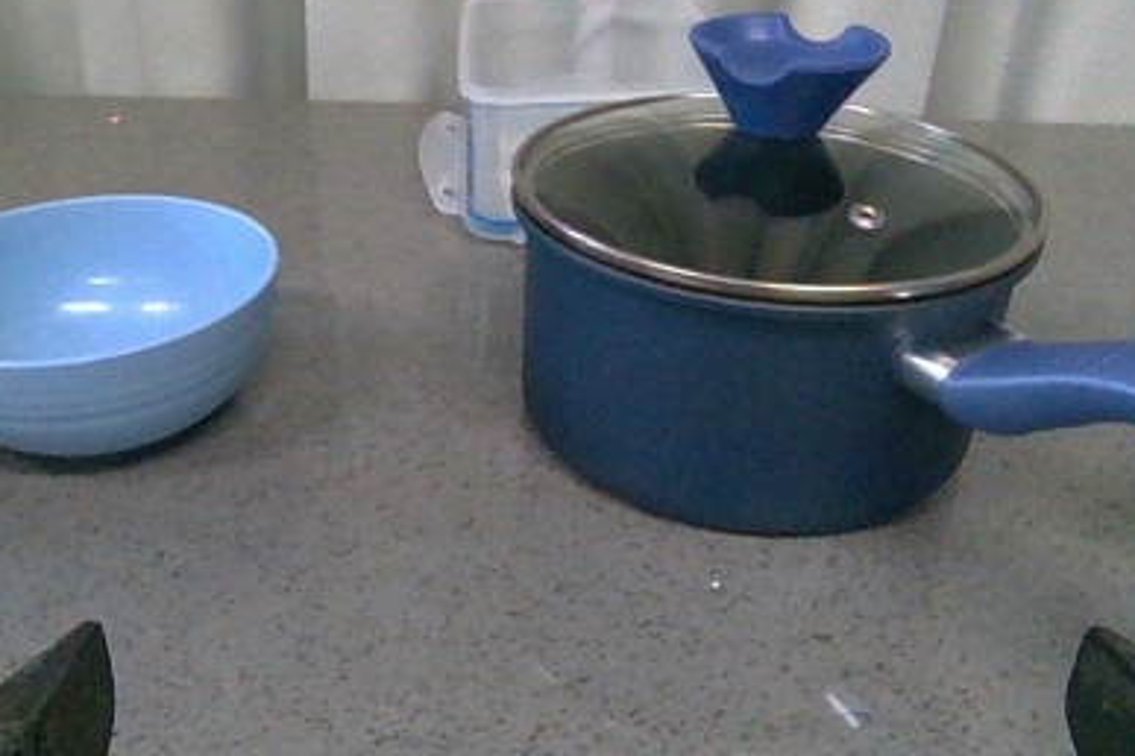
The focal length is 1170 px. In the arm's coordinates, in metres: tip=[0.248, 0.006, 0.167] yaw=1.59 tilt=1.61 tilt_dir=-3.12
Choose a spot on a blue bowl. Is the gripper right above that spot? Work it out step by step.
Blue bowl: pixel (89, 323)
Where the gripper would land: below the picture
Error right in the picture ≈ -0.162 m
Error up in the picture ≈ 0.338 m
Picture right, in the arm's axes = (cos(yaw), sin(yaw)) = (cos(1.59), sin(1.59)) = (-0.019, 1.000)
Picture up, in the arm's axes = (-sin(yaw), cos(yaw)) = (-1.000, -0.019)
Move = error right × picture right + error up × picture up = -0.162 × (-0.019, 1.000) + 0.338 × (-1.000, -0.019) = (-0.335, -0.168) m
New position = tip + move = (0.248, 0.006) + (-0.335, -0.168) = (-0.087, -0.162) m
Length of the move = √((-0.335)² + (-0.168)²) = 0.375 m
Lined up (within 0.02 m)? 0.375 ≥ 0.02, so no
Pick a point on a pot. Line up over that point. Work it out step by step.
Pot: pixel (772, 350)
Where the gripper would land: below the picture
Error right in the picture ≈ 0.073 m
Error up in the picture ≈ 0.214 m
Picture right, in the arm's axes = (cos(yaw), sin(yaw)) = (cos(1.59), sin(1.59)) = (-0.019, 1.000)
Picture up, in the arm's axes = (-sin(yaw), cos(yaw)) = (-1.000, -0.019)
Move = error right × picture right + error up × picture up = 0.073 × (-0.019, 1.000) + 0.214 × (-1.000, -0.019) = (-0.215, 0.069) m
New position = tip + move = (0.248, 0.006) + (-0.215, 0.069) = (0.033, 0.075) m
Length of the move = √((-0.215)² + 0.069²) = 0.226 m
Lined up to begin with (within 0.02 m)? 0.226 ≥ 0.02, so no
